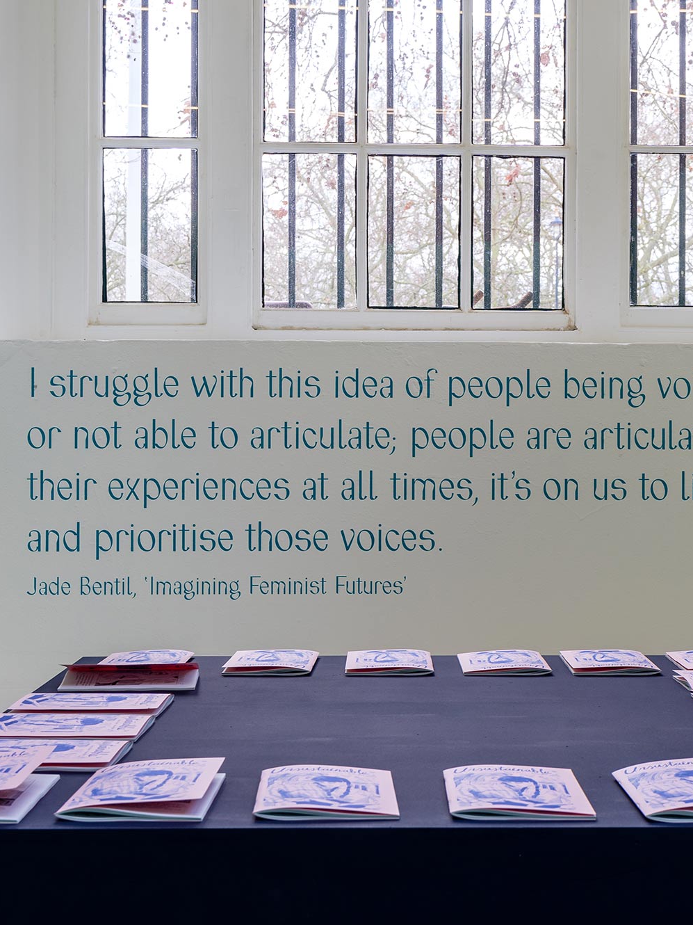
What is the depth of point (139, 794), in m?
1.29
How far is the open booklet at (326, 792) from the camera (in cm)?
130.4
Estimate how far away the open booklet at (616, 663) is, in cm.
209.2
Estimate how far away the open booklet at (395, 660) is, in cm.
208.8
